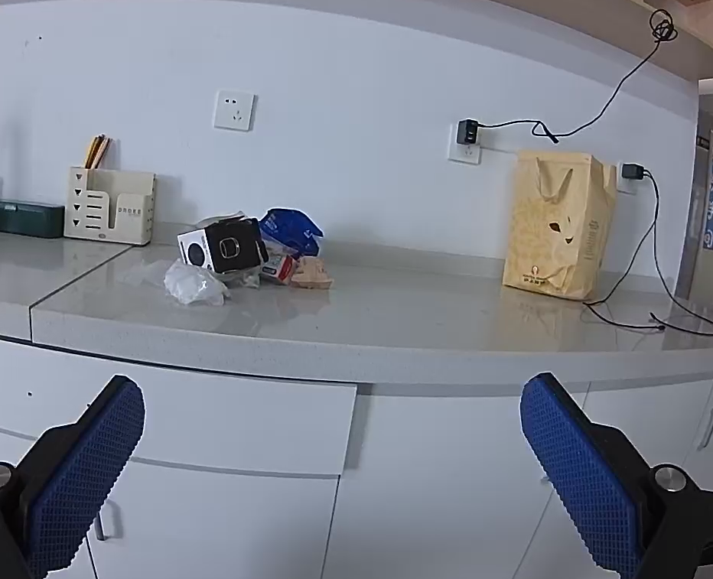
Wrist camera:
Which is farther away in this picture, the spot at x=444, y=143 or the box near x=224, y=246?
Answer:
The spot at x=444, y=143.
Please give distance of the spot at x=680, y=330 from the box near x=224, y=246.
Answer:
Roughly 96 centimeters.
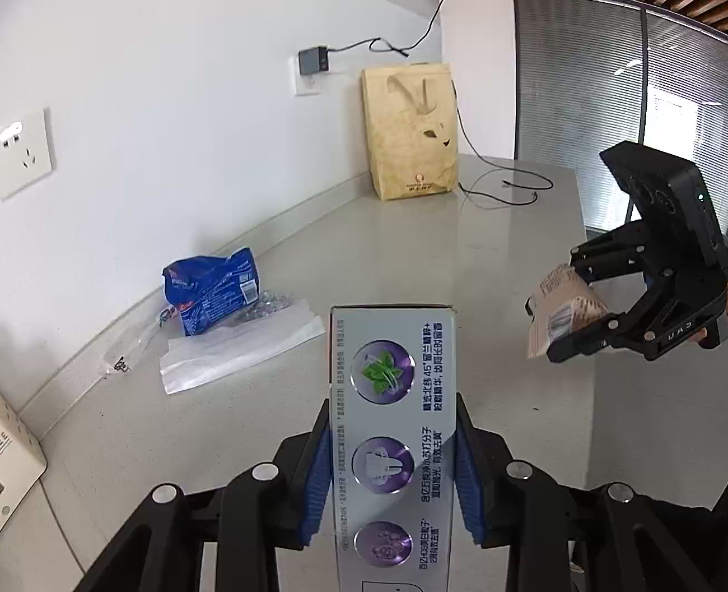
Which is farther away in this picture, the beige paper bag near x=413, y=131 or the spot at x=582, y=230?
Answer:
The beige paper bag near x=413, y=131.
Please give distance of the spot at x=451, y=474 from the grey counter near x=449, y=260.
Answer:
Roughly 49 centimeters.
